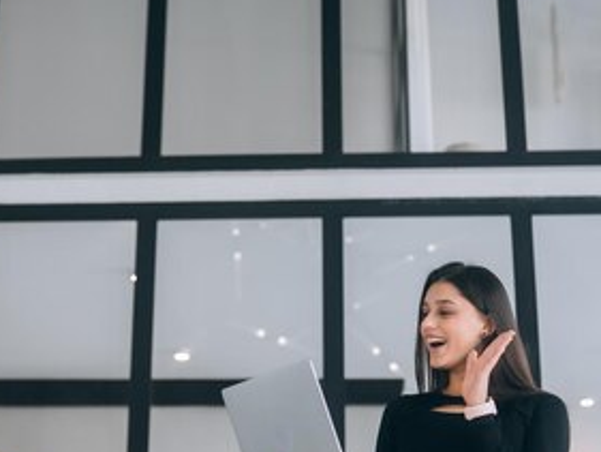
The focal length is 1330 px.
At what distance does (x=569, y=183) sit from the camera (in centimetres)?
363

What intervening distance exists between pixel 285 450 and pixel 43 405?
1359mm

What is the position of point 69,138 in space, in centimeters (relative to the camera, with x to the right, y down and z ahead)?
(-66, -25, 378)

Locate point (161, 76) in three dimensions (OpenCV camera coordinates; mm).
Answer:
(-398, -429, 3820)

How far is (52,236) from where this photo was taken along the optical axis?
3694mm

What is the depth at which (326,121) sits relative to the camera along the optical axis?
375 centimetres

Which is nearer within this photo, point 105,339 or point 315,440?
point 315,440

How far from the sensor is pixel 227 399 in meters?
2.37

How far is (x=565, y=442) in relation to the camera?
234 centimetres

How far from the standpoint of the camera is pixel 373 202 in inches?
143

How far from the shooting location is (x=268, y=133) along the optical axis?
376cm

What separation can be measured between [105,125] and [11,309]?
59 centimetres

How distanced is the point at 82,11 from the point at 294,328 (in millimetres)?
1159

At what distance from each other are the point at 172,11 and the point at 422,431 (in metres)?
1.89

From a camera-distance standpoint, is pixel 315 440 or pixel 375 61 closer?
pixel 315 440

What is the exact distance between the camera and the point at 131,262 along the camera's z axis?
3.65 metres

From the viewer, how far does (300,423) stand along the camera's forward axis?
7.56ft

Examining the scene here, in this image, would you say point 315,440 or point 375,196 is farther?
point 375,196

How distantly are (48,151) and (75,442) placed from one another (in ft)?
2.74

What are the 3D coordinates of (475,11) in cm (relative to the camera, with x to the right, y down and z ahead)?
(50, -61, 384)

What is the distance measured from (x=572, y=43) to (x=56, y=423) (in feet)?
5.82
